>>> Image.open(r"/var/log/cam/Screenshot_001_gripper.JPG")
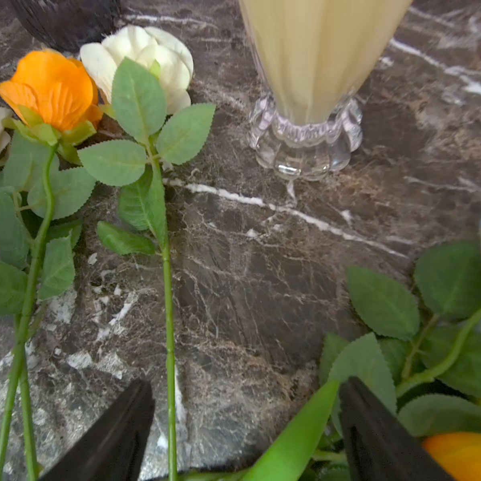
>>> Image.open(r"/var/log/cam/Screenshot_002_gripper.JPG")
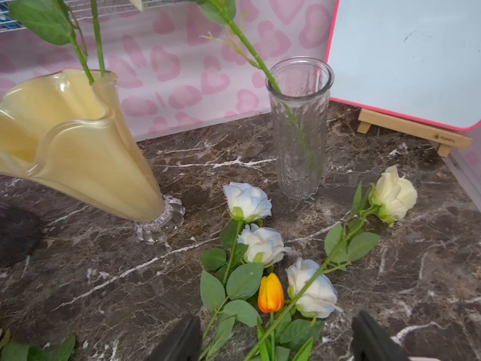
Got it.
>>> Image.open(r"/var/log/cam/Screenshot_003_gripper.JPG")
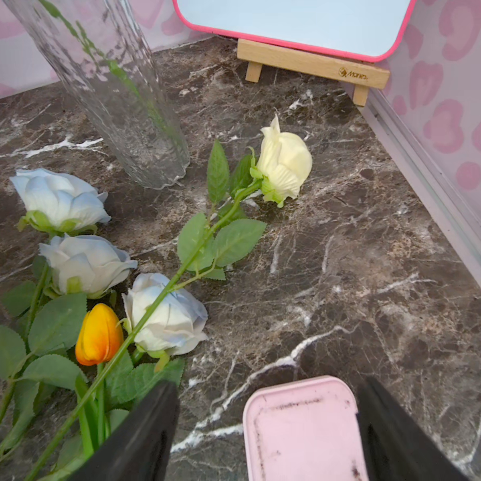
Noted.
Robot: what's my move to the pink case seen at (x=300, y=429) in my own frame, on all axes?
I'd say 2.8 centimetres right, 12.2 centimetres down and 6.1 centimetres forward.

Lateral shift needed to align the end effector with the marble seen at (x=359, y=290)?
Best guess: 9.6 centimetres right.

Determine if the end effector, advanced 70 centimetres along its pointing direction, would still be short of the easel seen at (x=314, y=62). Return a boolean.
False

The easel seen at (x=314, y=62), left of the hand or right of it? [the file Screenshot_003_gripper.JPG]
Right, I think.

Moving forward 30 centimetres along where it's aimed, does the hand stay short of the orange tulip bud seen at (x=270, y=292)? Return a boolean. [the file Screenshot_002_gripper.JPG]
False

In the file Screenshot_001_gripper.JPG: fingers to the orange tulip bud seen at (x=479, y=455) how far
Looks like 11.6 centimetres.

